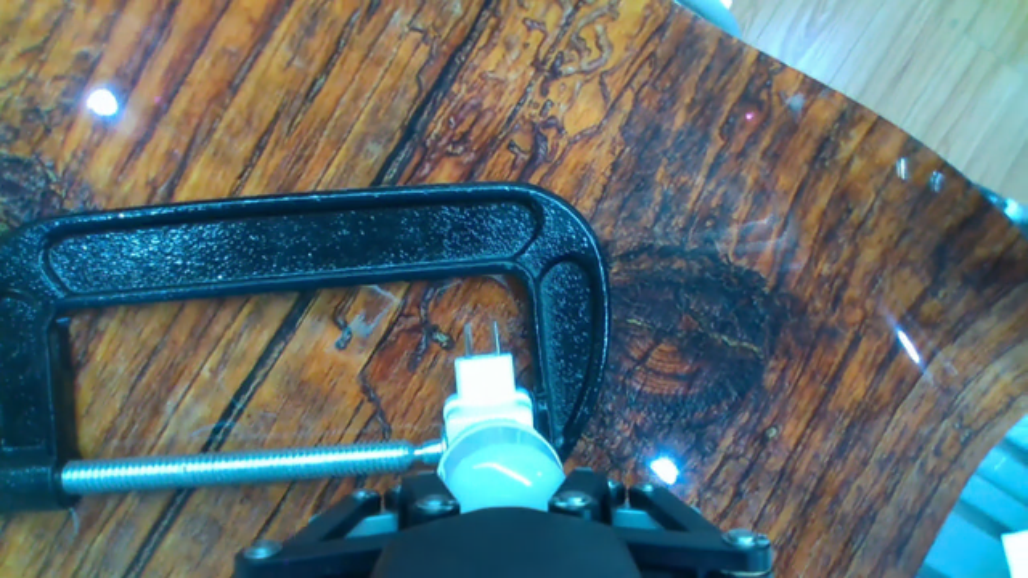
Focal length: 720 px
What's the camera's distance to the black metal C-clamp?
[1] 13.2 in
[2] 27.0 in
1
